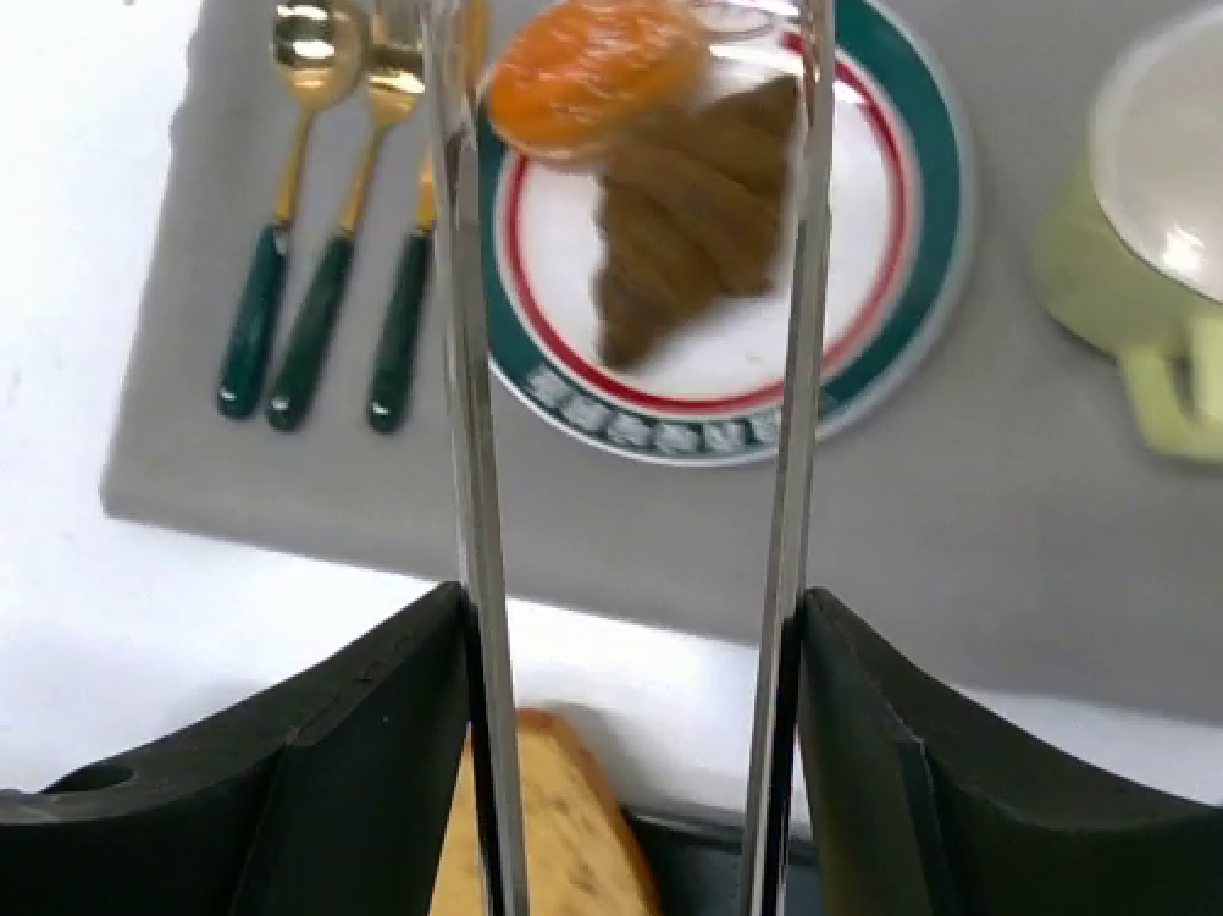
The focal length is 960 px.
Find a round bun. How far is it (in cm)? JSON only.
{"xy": [611, 54], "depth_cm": 33.9}
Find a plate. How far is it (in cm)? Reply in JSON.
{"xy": [704, 406], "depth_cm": 36.5}
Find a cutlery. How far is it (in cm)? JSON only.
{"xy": [394, 67], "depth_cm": 40.1}
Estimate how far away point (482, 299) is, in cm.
38.2
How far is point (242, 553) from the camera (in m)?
0.404
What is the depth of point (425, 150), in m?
0.400
